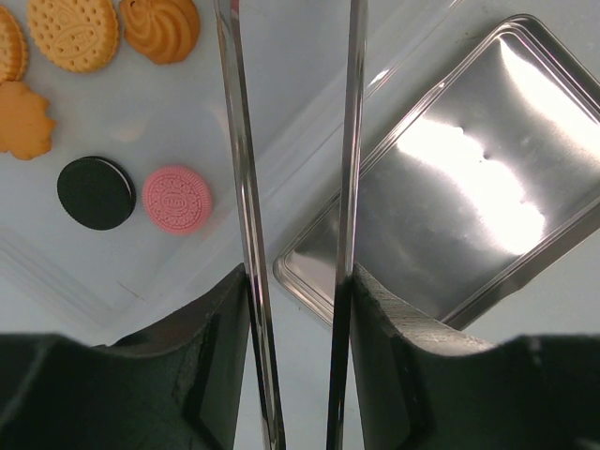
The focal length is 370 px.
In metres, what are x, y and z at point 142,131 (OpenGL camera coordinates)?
(-0.098, 0.058, -0.220)

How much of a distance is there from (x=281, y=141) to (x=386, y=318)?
0.15m

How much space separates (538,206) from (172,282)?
0.24 meters

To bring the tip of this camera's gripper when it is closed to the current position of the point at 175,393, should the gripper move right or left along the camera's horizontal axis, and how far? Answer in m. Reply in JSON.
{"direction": "left", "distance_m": 0.020}

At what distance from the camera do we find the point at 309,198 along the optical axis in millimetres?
223

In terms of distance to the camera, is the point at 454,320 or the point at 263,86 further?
the point at 454,320

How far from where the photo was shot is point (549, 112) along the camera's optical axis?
189 mm

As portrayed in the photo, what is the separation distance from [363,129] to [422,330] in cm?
14.6

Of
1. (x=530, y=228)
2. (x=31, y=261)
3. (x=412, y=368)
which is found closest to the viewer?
(x=412, y=368)

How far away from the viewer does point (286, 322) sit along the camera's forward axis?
0.26 meters

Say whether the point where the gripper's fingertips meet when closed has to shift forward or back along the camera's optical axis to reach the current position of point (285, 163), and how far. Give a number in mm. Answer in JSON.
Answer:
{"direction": "forward", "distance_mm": 68}

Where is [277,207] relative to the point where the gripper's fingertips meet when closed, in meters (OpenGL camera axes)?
(-0.014, 0.030, -0.079)

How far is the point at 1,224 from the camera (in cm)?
25.8

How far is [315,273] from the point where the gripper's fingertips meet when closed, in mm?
92

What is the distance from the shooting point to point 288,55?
0.20 metres

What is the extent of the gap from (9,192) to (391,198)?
254mm

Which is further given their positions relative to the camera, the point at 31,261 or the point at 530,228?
the point at 31,261

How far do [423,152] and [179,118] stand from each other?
14.2cm

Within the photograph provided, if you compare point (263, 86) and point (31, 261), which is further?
point (31, 261)

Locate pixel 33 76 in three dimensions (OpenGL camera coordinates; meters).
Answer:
(-0.160, 0.090, -0.216)

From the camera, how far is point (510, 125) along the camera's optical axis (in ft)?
0.64

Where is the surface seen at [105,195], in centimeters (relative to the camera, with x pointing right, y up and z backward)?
(-12.3, 2.0, -22.6)

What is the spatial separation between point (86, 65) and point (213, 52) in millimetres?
69

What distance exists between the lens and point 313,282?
0.24 metres

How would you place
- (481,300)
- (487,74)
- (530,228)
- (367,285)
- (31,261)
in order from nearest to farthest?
(367,285), (487,74), (530,228), (481,300), (31,261)

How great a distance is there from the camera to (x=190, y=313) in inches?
3.69

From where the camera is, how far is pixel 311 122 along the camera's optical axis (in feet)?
0.68
